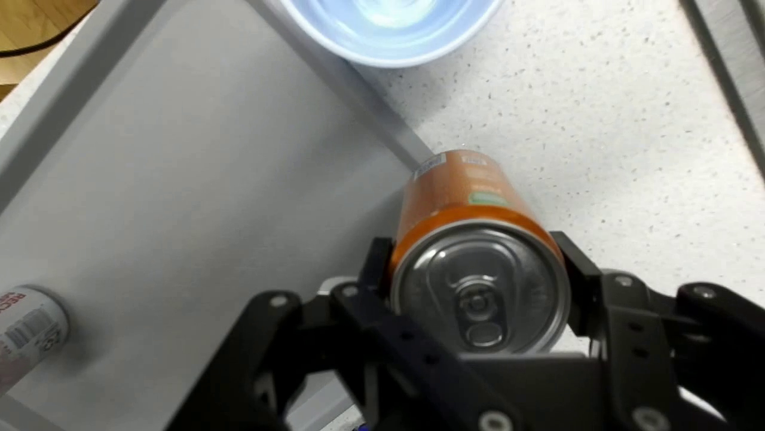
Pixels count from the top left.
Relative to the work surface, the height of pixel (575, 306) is 16.7 centimeters.
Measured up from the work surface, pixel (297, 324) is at 19.5 centimeters.
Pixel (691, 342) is 19.6 centimeters above the work surface.
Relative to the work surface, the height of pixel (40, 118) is 1.6 centimeters.
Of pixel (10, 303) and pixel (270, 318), pixel (10, 303) is lower.
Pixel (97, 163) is 0.0 centimeters above the work surface.
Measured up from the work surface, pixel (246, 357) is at 21.4 centimeters.
